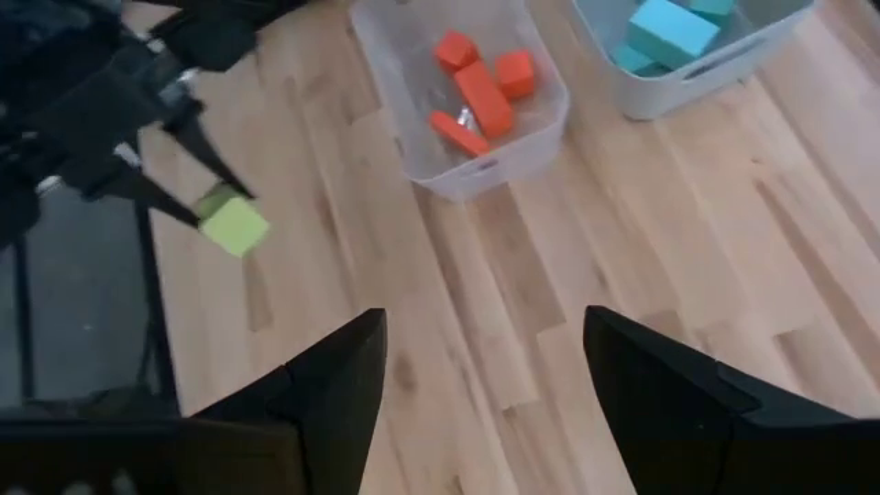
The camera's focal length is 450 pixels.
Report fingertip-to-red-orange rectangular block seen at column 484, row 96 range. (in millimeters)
329 millimetres
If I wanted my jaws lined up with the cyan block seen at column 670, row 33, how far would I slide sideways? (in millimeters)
164 millimetres to the right
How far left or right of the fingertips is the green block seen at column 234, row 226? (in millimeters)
142 millimetres to the left
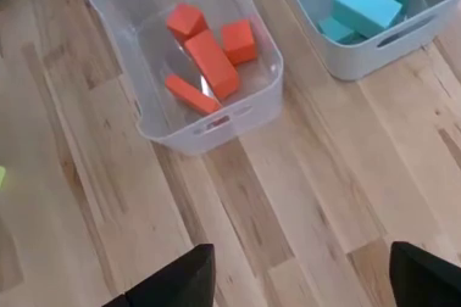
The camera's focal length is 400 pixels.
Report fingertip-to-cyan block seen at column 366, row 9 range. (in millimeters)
336 millimetres
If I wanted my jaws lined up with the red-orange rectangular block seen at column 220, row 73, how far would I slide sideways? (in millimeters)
62 millimetres to the left
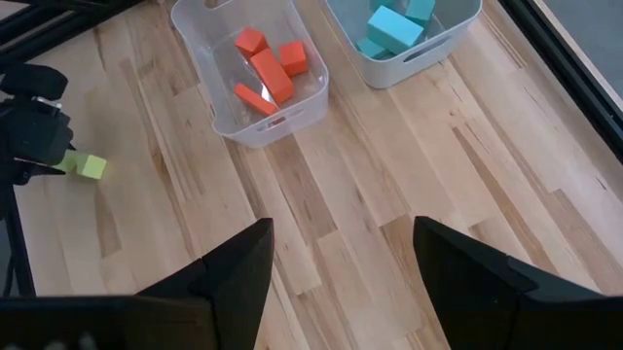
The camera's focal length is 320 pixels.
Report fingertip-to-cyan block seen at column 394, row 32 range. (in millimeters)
335 millimetres
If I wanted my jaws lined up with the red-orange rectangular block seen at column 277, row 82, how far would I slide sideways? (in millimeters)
62 millimetres to the left
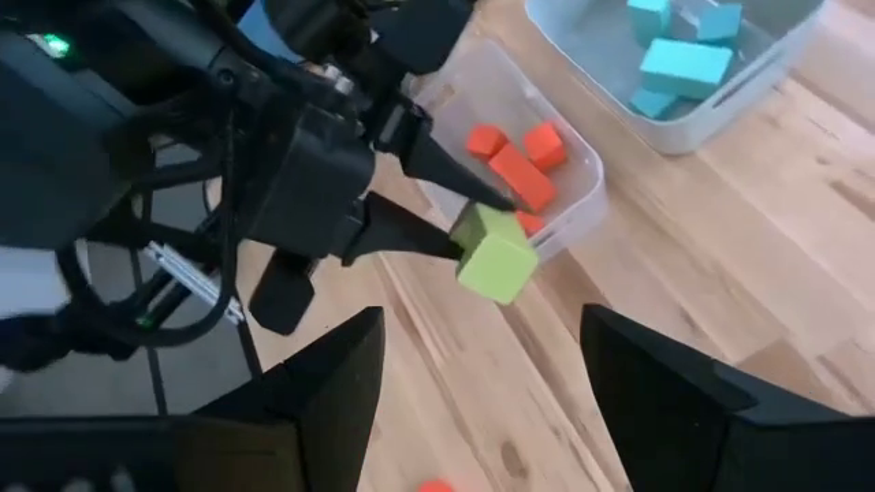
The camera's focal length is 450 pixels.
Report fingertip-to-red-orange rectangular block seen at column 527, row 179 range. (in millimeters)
322 millimetres
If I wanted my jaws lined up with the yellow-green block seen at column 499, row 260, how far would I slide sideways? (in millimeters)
14 millimetres to the right
